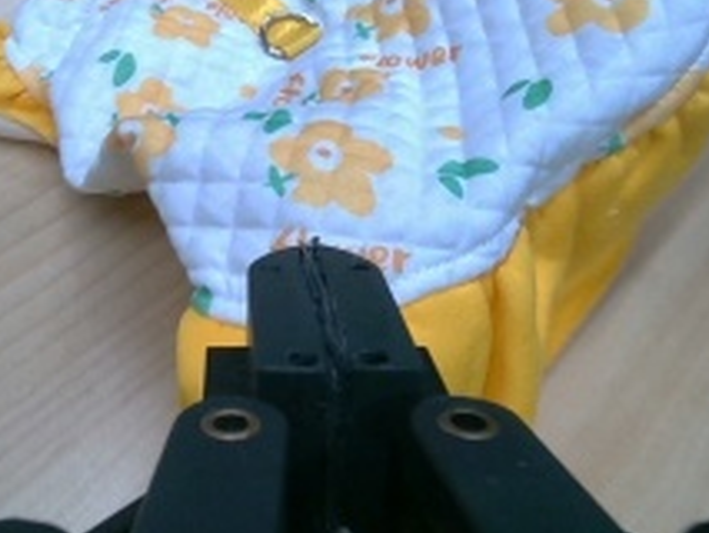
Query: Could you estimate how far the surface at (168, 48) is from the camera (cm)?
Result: That's 24.1 cm.
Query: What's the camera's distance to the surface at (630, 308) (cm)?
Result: Roughly 26.6 cm.
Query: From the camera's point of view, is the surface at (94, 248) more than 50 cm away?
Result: No
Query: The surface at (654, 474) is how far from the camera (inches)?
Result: I'd say 9.0 in.
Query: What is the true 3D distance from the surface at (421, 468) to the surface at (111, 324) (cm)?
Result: About 15.8 cm apart.
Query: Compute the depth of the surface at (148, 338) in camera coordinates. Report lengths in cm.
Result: Depth: 21.0 cm.
